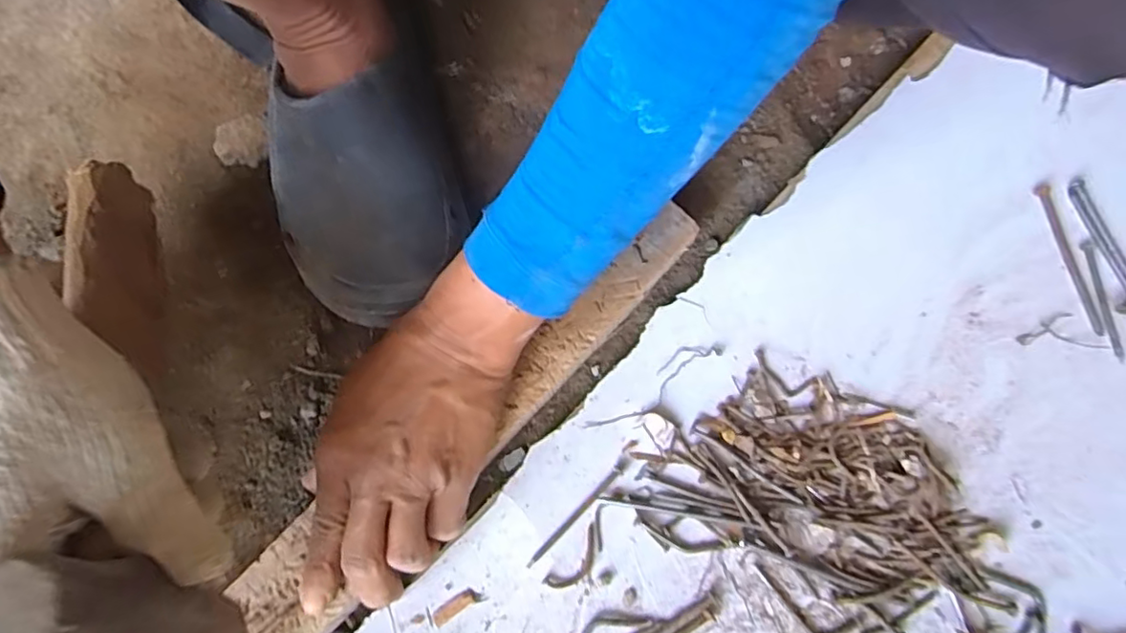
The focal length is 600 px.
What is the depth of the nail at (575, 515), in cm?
35.3
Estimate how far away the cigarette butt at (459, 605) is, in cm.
34.0
